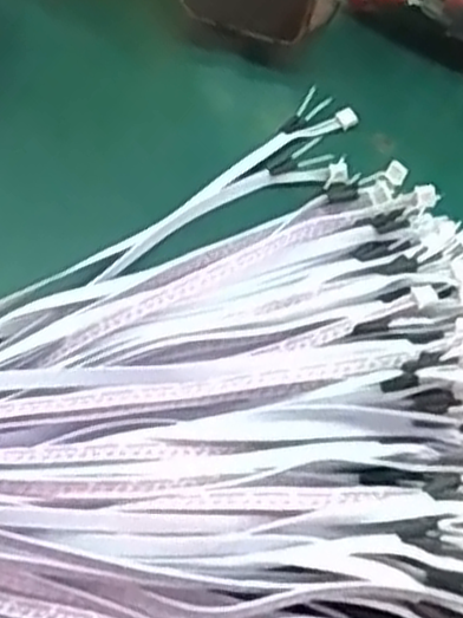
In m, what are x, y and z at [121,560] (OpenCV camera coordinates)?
(-0.039, 0.087, 0.320)

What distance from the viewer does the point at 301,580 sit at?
0.316 m

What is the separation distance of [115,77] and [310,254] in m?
0.184

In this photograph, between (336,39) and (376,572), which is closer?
(376,572)

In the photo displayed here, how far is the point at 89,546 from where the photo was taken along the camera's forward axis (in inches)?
12.63

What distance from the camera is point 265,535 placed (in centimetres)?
32.5

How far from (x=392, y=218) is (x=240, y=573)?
172mm

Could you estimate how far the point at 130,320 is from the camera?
363 mm

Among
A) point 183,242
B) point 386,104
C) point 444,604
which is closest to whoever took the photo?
point 444,604

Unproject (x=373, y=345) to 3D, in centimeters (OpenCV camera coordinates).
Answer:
(5.7, 1.4, 37.2)

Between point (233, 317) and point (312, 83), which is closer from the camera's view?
point (233, 317)

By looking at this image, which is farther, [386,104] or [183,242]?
[386,104]

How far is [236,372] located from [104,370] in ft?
0.174

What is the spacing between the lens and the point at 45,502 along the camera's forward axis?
12.79 inches

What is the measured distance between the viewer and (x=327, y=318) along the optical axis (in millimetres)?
381

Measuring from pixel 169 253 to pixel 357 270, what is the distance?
86 mm

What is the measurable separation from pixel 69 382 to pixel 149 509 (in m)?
0.061

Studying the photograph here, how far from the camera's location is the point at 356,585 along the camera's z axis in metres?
0.314

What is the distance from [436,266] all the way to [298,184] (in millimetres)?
81

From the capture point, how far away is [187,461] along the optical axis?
350mm

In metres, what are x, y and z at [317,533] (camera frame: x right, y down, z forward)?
(0.029, 0.077, 0.326)

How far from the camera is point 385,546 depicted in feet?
1.055

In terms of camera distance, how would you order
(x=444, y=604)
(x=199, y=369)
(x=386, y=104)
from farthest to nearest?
(x=386, y=104)
(x=199, y=369)
(x=444, y=604)
